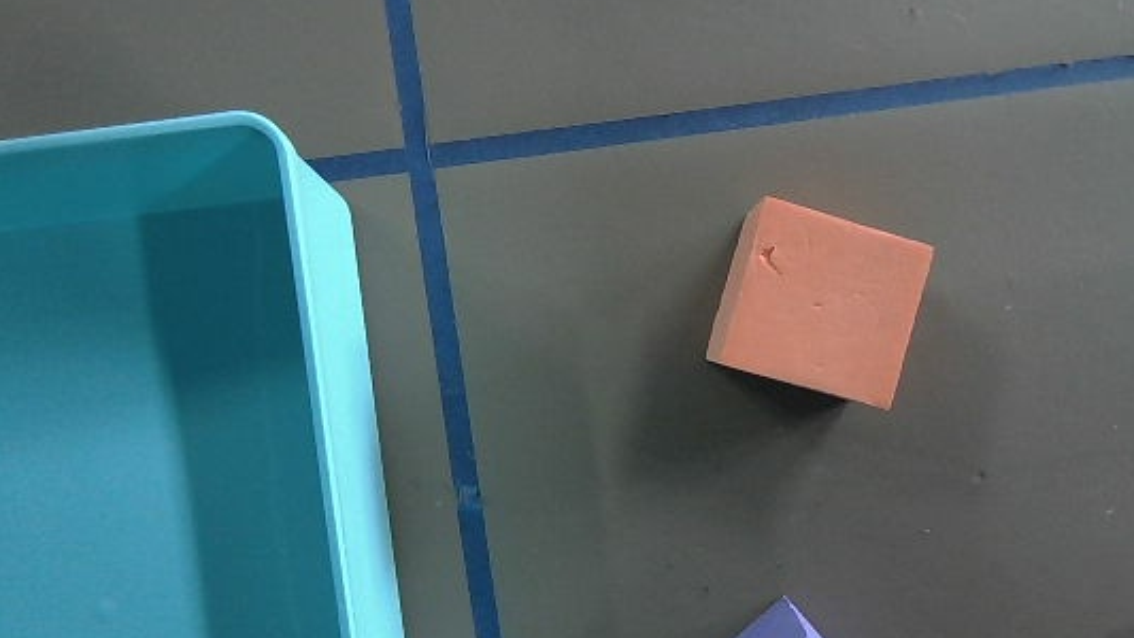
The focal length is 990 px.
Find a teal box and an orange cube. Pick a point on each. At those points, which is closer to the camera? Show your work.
Teal box: pixel (184, 475), depth ≈ 38.1 cm
Orange cube: pixel (820, 303), depth ≈ 34.3 cm
Compare the depths: 34.3 < 38.1
Answer: orange cube
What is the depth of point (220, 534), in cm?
38.2
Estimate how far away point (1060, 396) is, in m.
0.409
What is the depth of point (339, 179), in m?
0.388
